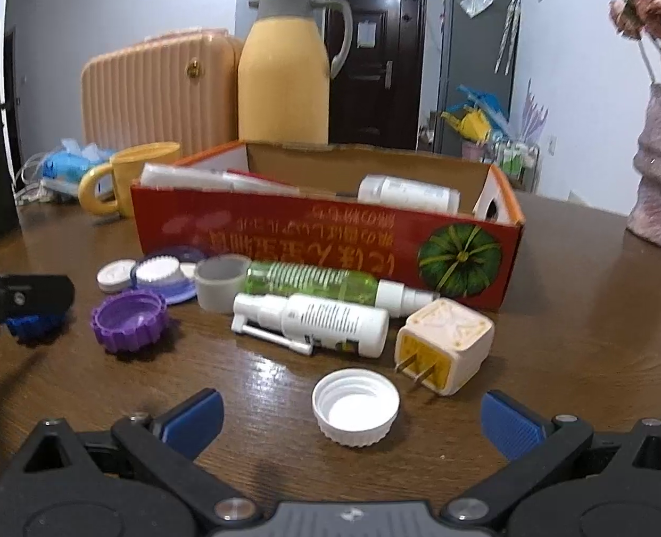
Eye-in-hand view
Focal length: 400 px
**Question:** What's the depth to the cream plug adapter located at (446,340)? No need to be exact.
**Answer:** ~19 centimeters.

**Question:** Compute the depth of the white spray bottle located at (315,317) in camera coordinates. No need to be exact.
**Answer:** ~23 centimeters.

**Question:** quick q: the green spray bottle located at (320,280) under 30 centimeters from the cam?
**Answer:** Yes.

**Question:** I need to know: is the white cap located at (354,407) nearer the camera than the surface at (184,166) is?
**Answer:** Yes.

